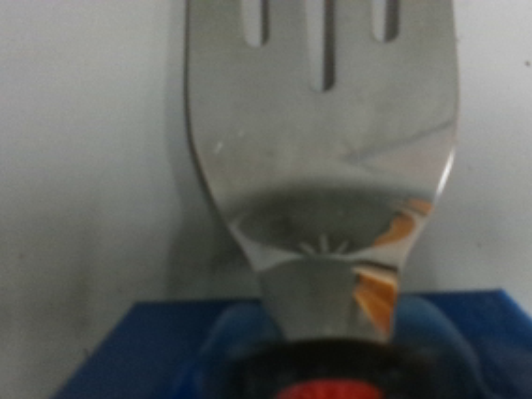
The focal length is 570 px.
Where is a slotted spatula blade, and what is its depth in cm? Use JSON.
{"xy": [319, 132], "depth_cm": 8.6}
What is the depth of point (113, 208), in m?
0.089
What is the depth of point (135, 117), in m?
0.092
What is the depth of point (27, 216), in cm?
8.9
